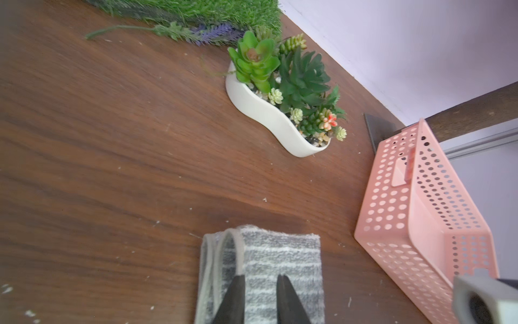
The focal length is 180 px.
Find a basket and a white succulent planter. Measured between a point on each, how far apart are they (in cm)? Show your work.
Basket: pixel (423, 232), depth: about 41.9 cm
White succulent planter: pixel (249, 104), depth: about 22.0 cm
Difference in the image plane: about 44.2 cm
Depth difference = 41.9 - 22.0 = 19.9 cm
Distance = sqrt(difference in the image plane^2 + depth difference^2) = sqrt(44.2^2 + 19.9^2) = 48.5 cm
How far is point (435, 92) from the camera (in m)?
0.477
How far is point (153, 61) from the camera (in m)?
0.205
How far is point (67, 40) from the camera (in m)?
0.171
